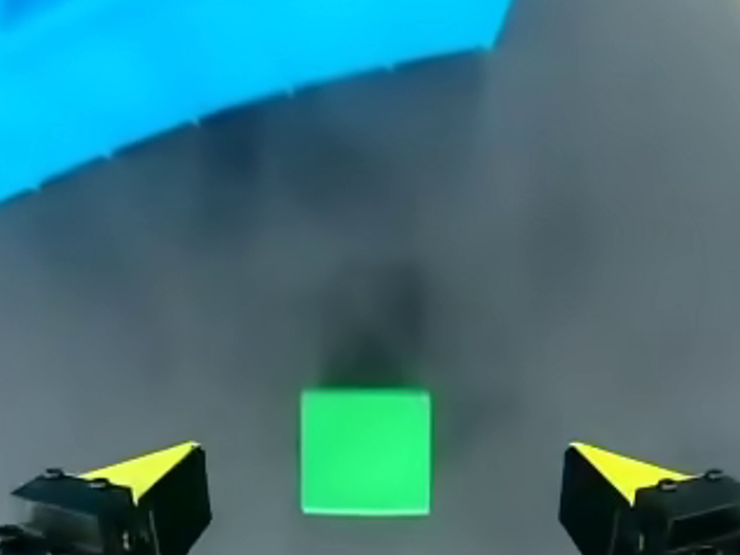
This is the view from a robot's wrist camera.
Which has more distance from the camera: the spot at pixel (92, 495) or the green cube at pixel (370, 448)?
green cube at pixel (370, 448)
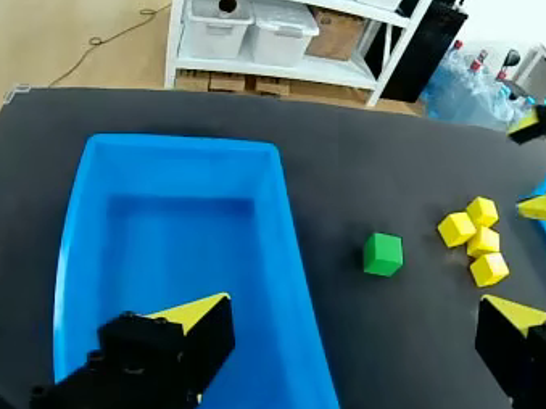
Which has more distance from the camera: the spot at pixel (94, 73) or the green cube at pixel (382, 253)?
spot at pixel (94, 73)
